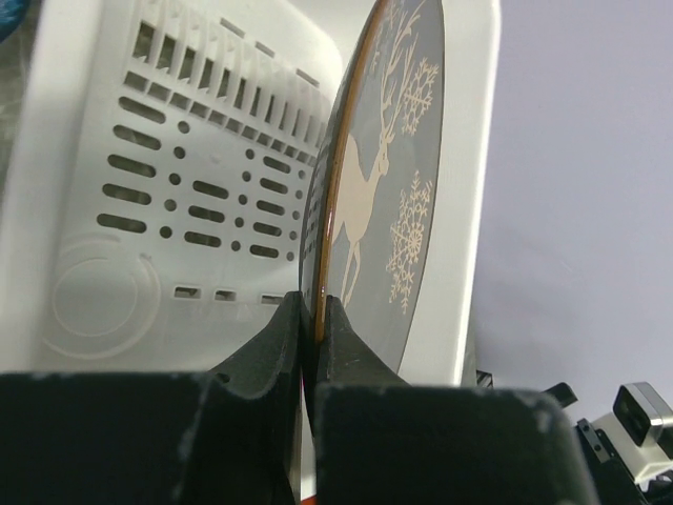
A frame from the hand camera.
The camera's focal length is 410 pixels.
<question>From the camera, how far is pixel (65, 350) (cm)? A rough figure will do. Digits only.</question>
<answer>23</answer>
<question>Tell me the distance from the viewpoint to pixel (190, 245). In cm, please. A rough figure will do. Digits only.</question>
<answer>29</answer>
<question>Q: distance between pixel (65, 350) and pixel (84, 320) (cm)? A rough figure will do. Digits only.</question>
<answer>2</answer>
